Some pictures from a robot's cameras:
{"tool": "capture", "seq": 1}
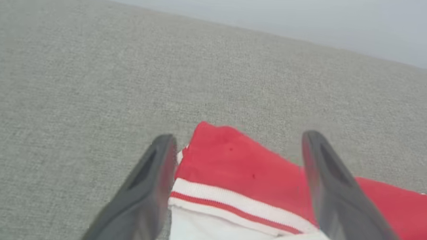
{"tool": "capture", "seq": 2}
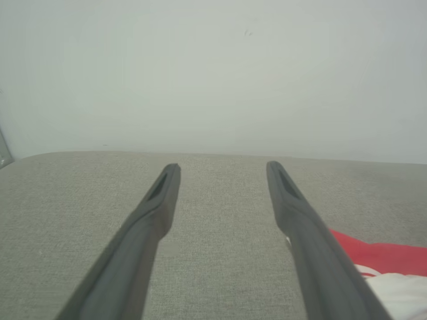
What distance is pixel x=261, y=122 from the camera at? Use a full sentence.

From where the picture was taken, pixel x=261, y=122 is about 62.3 centimeters away.

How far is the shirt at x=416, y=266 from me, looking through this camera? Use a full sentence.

The camera depth at the shirt at x=416, y=266 is 24.2 centimeters.

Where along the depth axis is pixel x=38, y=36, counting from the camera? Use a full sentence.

Relative to the camera, pixel x=38, y=36 sits at a depth of 52.2 centimeters.

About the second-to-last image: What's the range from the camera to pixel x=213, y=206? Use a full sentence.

The depth of pixel x=213, y=206 is 19.9 centimeters.

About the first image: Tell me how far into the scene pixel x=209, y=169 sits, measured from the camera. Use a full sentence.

Along the camera's viewing axis, pixel x=209, y=169 is 21.3 centimeters out.

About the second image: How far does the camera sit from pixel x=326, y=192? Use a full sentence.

The distance between the lens and pixel x=326, y=192 is 37.7 centimeters.

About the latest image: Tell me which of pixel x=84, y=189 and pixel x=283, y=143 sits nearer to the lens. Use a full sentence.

Of pixel x=84, y=189 and pixel x=283, y=143, the one in front from the camera's view is pixel x=84, y=189.

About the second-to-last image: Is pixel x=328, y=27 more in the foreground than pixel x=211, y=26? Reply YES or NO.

NO

